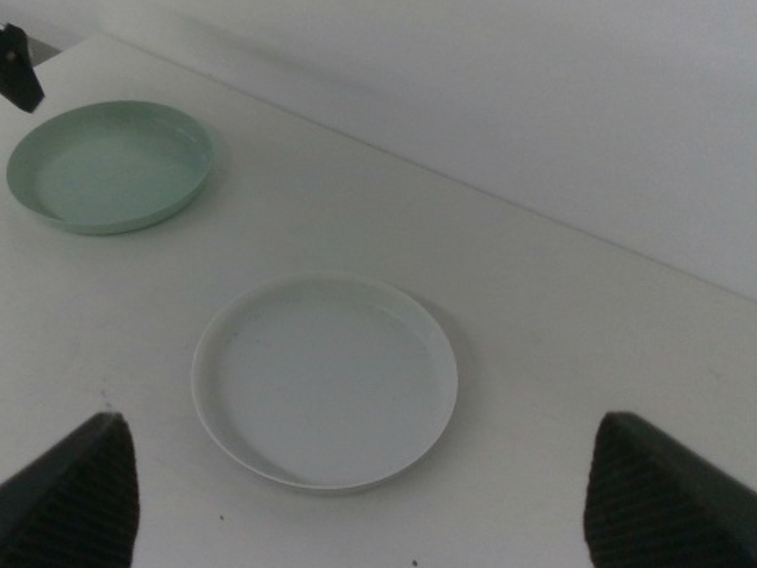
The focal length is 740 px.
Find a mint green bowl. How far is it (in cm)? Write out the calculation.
Position in the image: (112, 164)
Edge pixels: (7, 168), (209, 168)
Apparent size = 209 - 7 = 202 px
Physical size ~ 17.9 cm
Distance = focal length * physical size / apparent size = 740 * 17.9 / 202 = 65.6 cm
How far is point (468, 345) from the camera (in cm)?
57.3
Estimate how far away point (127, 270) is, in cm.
61.4
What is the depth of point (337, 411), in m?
0.53
